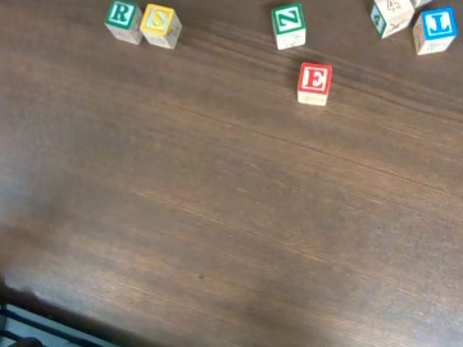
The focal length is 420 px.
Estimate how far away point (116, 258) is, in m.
0.445
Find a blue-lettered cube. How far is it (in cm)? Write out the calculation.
Position in the image: (434, 28)
Opposite edges: (431, 11), (438, 51)
Size in the image = sqrt((438 - 431)^2 + (51 - 11)^2) = 41 px
True size ≈ 3.9 cm
Depth = focal length * true size / size in the image = 420 * 3.9 / 41 = 40.0 cm
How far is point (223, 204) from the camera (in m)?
0.440
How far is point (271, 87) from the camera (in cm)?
44.8
